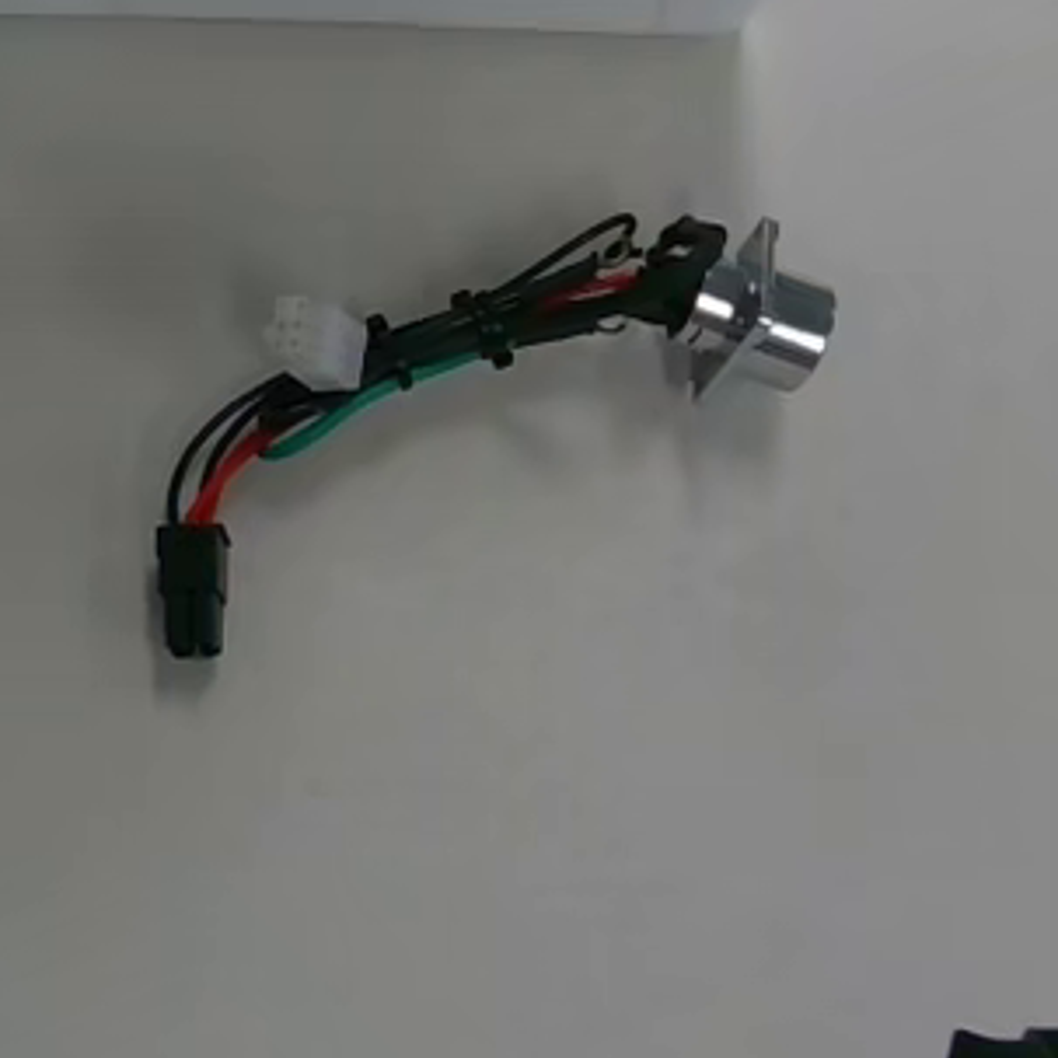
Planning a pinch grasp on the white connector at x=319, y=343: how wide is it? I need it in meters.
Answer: 0.022 meters
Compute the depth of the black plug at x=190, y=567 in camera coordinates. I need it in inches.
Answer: 11.1 inches
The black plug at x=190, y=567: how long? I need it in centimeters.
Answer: 2.7 centimeters
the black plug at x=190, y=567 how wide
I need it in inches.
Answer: 0.5 inches
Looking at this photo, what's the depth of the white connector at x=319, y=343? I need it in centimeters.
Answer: 28.2 centimeters
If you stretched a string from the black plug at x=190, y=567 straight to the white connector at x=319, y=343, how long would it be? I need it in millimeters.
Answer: 53 millimeters
